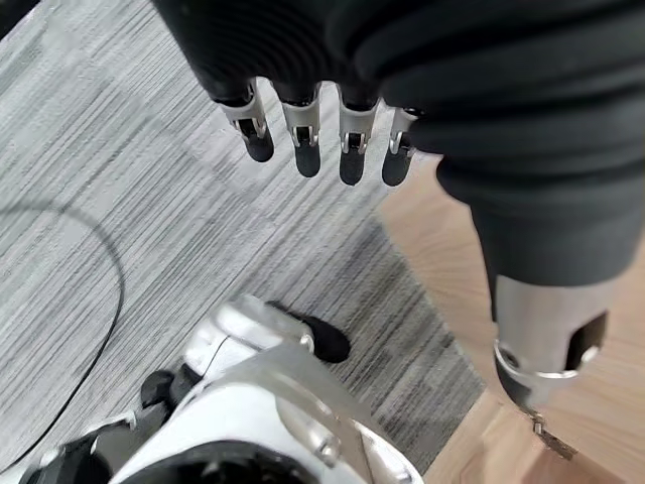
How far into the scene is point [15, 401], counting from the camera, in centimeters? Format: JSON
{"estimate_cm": 57.6}
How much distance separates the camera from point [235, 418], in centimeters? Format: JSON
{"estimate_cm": 14.5}
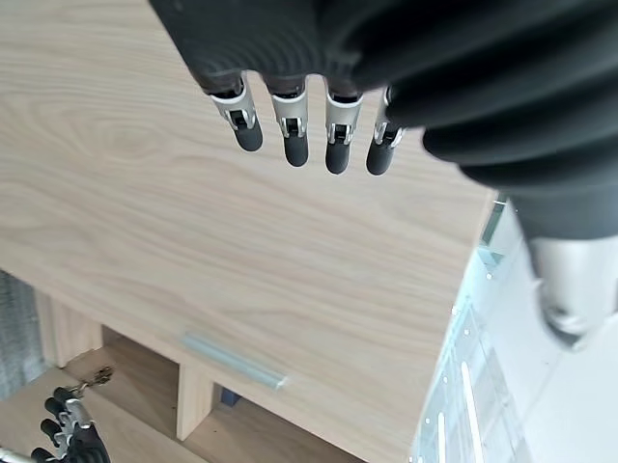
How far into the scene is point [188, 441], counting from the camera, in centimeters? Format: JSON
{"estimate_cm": 68.4}
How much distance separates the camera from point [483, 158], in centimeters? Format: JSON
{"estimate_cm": 7.5}
